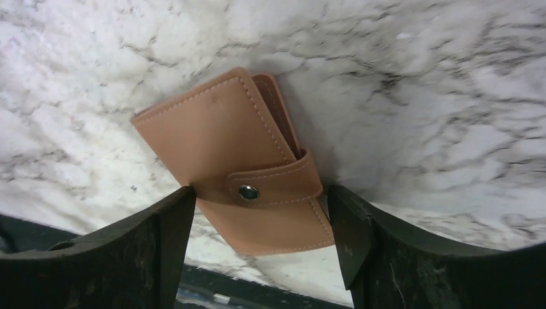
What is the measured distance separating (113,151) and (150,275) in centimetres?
12.4

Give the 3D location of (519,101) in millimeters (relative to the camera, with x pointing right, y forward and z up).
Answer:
(89, 100, 20)

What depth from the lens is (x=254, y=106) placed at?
0.111 m

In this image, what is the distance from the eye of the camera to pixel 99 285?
0.207 ft

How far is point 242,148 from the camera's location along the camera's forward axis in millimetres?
125

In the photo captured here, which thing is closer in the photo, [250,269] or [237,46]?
[237,46]

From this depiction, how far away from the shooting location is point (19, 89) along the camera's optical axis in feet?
0.565

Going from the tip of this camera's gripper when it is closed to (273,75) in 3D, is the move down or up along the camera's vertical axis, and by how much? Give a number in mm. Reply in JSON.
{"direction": "up", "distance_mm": 53}

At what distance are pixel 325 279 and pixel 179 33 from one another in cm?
18.7

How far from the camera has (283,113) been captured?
12.2 centimetres

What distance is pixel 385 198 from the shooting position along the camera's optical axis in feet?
0.476

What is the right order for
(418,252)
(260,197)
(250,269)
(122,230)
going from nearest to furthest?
(418,252), (122,230), (260,197), (250,269)

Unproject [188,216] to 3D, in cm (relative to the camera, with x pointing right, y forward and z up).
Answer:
(-4.1, 13.1, -2.8)

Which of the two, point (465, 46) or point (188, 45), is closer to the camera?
point (465, 46)

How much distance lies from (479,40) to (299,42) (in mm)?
62

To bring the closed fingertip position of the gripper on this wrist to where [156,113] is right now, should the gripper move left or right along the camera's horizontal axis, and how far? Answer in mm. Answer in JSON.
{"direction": "left", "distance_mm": 47}

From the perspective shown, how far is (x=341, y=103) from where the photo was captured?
4.72 inches

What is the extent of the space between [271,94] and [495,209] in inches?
4.67

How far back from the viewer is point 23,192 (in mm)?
262

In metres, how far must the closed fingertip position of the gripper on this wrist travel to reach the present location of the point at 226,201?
0.020

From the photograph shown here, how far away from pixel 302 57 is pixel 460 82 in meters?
0.060

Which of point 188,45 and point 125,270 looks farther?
point 188,45

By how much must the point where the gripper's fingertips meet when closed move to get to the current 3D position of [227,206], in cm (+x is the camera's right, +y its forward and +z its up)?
(-1.9, 0.2, -0.9)

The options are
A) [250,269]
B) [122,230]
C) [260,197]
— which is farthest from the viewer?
[250,269]

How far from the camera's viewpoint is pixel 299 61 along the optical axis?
11.4 cm

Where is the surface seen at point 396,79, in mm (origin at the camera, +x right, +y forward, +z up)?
(47, 108, 30)

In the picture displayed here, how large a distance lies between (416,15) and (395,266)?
0.081 m
